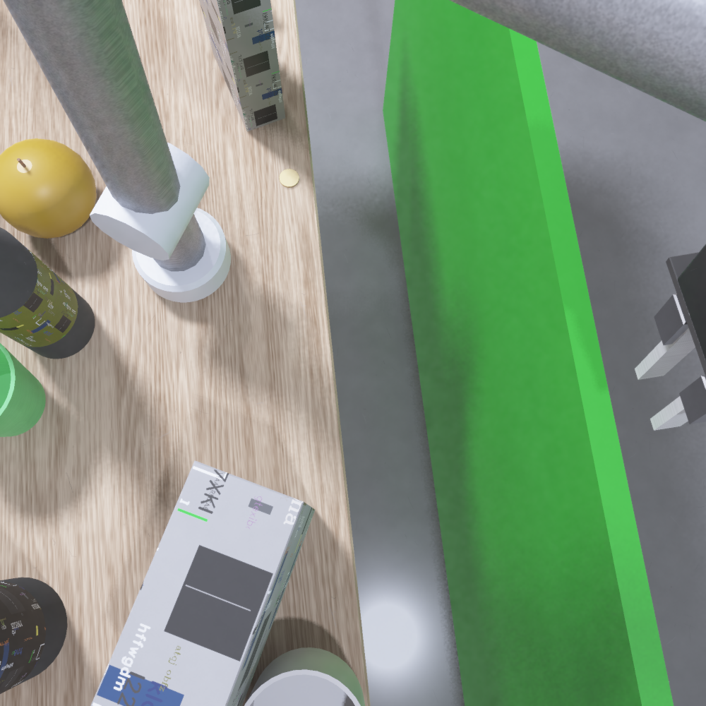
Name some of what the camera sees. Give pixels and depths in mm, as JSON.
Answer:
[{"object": "coin", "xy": [289, 178], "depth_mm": 617}]

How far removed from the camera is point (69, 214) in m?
0.554

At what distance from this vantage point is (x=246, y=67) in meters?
0.548

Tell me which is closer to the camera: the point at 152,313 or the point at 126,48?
the point at 126,48

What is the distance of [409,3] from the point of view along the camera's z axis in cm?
96.7

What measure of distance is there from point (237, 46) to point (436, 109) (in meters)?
0.392

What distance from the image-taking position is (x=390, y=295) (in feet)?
4.202

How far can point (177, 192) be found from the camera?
18.12 inches

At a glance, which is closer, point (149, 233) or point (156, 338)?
point (149, 233)

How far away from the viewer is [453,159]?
2.585 ft

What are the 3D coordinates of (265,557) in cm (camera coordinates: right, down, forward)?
(-4.6, 10.6, 35.0)

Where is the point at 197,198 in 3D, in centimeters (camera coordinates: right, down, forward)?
(-11.1, -11.1, 48.2)

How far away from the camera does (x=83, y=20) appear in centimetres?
27.5

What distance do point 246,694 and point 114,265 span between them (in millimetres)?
368

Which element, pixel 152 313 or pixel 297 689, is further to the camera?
pixel 152 313

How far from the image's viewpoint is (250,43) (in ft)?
1.720

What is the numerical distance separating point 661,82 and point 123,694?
1.135 feet

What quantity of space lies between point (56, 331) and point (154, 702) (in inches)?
11.77
